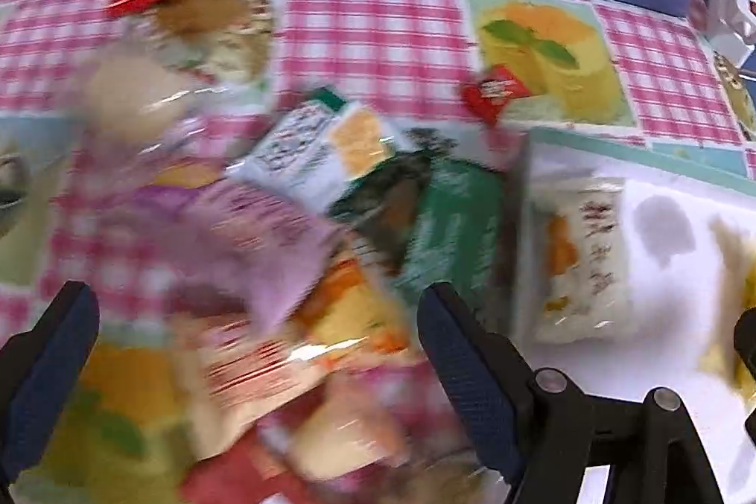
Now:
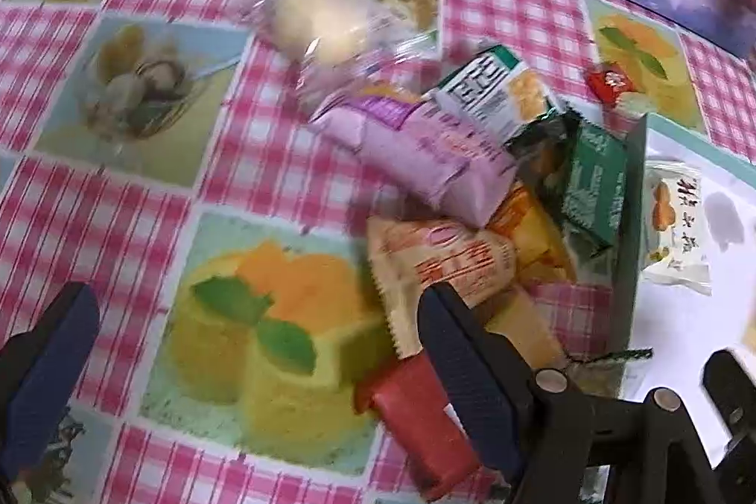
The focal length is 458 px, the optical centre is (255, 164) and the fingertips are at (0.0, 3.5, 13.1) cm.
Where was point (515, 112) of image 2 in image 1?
[341, 167]
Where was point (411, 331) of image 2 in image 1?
[212, 431]
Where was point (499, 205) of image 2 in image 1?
[308, 290]
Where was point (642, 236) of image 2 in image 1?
[523, 292]
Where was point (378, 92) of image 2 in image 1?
[168, 179]
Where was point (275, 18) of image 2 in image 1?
[84, 106]
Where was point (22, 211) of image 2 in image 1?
out of view
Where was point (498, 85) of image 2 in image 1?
[321, 139]
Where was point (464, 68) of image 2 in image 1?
[277, 126]
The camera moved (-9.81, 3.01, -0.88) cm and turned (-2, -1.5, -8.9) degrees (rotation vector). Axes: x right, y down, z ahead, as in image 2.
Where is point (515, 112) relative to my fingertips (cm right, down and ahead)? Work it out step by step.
Same point in image 1: (341, 167)
Lens distortion: too large to triangulate
Estimated depth ≈ 22.5 cm
Right of the camera ≈ 14.6 cm
Down from the camera ≈ -2.9 cm
From the fingertips = (right, down, depth) - fingertips = (14.6, -2.9, 22.5) - (0.0, 3.5, 13.1) = (14.6, -6.4, 9.4) cm
Between the fingers? no
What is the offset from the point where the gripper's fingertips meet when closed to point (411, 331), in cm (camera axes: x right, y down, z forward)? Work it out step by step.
Same point in image 1: (212, 431)
Lens distortion: too large to triangulate
Estimated depth ≈ 18.1 cm
Right of the camera ≈ 6.8 cm
Down from the camera ≈ 7.3 cm
From the fingertips = (right, down, depth) - fingertips = (6.8, 7.3, 18.1) - (0.0, 3.5, 13.1) = (6.8, 3.8, 5.0) cm
Between the fingers? no
